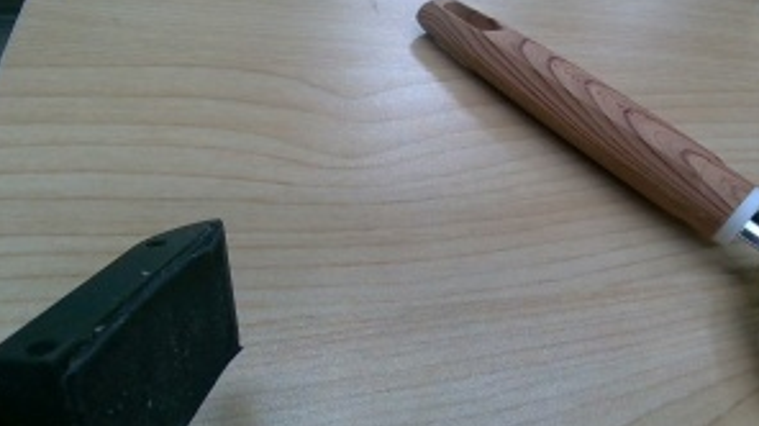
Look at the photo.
(1) how big is the wooden handle lengthwise
Solution: 4.7in.
